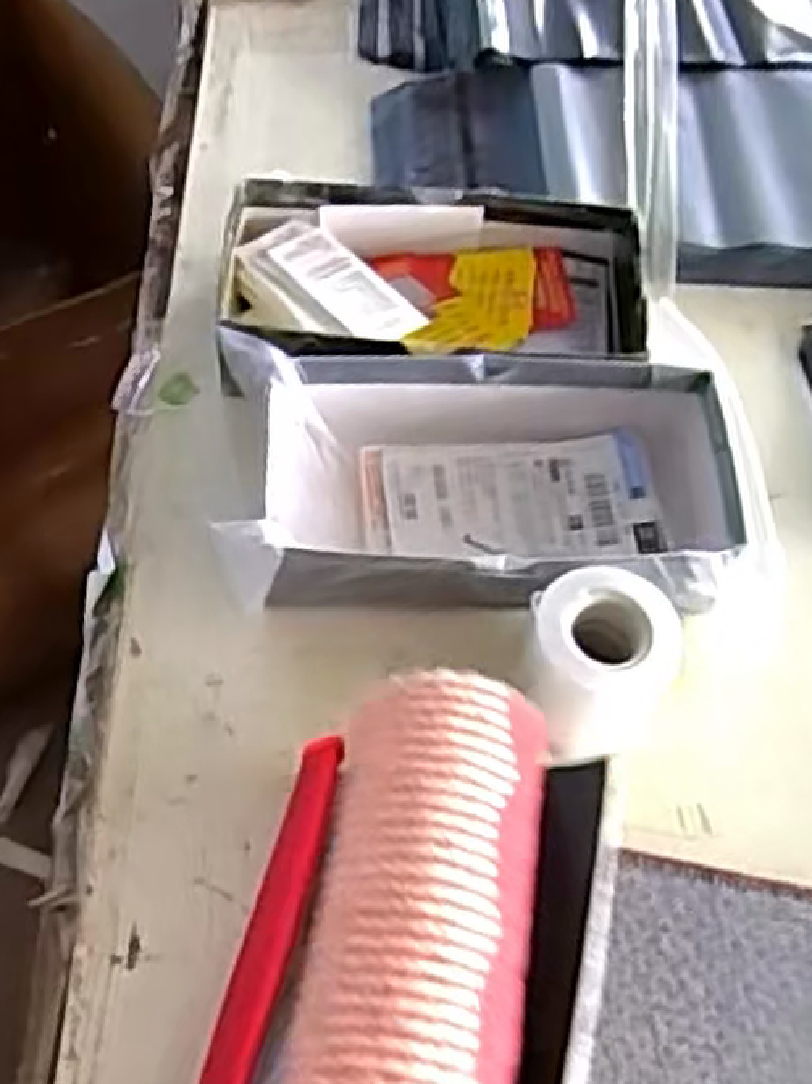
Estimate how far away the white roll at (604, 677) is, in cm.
52.8
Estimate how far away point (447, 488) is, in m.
0.556
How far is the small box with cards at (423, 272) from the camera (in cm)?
64.5
